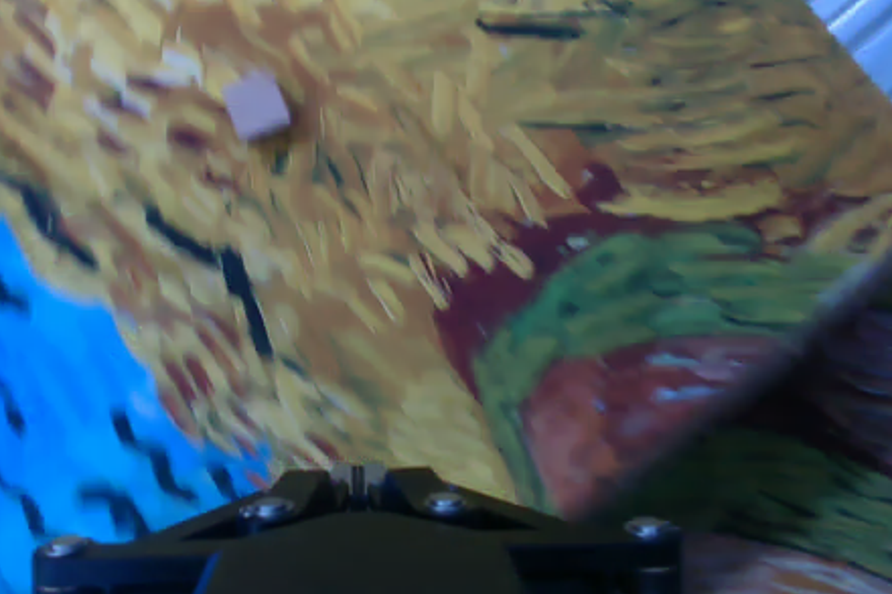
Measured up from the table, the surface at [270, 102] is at 2.8cm.
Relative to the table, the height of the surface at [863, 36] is 0.0cm.
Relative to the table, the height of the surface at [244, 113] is 2.7cm.
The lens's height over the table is 53.3cm.
